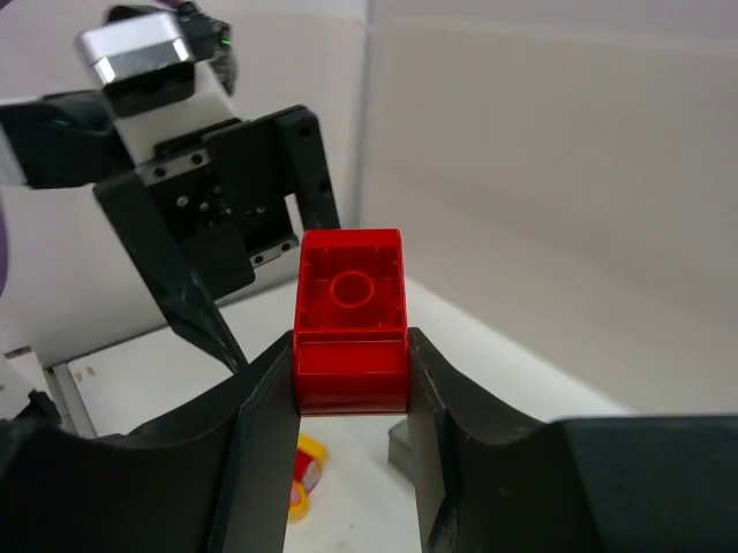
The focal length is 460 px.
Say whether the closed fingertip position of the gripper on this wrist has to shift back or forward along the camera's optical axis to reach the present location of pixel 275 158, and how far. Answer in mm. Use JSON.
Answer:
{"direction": "forward", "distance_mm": 113}

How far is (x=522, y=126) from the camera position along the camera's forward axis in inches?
29.99

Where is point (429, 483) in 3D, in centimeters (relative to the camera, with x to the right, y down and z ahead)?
(1.1, 3.8, 8.4)

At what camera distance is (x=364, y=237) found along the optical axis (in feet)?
0.484

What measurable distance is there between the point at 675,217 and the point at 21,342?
1070mm

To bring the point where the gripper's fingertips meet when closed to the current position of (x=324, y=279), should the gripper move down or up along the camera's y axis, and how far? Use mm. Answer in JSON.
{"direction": "up", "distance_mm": 19}

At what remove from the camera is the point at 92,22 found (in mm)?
667

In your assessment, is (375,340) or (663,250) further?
(663,250)

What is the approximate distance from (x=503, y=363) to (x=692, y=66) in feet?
1.739

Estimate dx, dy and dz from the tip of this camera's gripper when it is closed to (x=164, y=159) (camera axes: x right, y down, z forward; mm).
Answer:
(-103, -82, 87)

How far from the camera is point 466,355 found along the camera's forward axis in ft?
2.808

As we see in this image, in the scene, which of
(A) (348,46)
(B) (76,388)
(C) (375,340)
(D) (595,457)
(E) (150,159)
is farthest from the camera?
(A) (348,46)

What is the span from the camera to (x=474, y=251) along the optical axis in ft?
3.014

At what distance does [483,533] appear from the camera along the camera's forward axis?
56mm

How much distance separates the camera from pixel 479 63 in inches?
31.08

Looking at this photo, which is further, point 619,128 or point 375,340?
point 619,128

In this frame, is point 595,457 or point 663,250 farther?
point 663,250

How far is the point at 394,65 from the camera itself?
938 millimetres

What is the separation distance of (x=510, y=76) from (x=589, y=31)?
13.7 centimetres

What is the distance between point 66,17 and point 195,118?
0.608 m

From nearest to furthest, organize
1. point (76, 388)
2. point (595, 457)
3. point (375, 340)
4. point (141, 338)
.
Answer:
1. point (595, 457)
2. point (375, 340)
3. point (76, 388)
4. point (141, 338)

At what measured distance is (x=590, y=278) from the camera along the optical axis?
74.6cm

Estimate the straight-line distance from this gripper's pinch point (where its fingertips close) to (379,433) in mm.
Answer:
581

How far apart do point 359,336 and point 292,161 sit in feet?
0.500

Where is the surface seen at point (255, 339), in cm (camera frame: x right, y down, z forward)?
(-22.0, 11.3, 86.3)

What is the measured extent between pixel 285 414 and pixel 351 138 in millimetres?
1050

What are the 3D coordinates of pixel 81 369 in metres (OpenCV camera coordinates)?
(-0.495, 0.153, 0.770)
